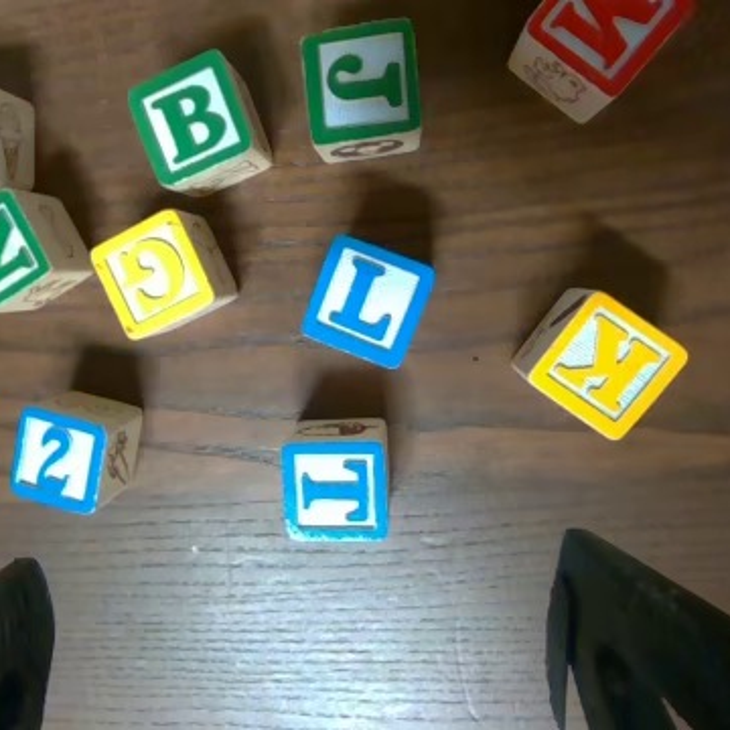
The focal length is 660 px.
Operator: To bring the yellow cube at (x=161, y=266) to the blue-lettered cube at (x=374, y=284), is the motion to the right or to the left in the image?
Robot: right
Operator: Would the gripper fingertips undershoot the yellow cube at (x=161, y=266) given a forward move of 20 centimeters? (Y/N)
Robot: N
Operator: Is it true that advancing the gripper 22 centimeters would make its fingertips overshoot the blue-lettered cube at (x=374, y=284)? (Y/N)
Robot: Y
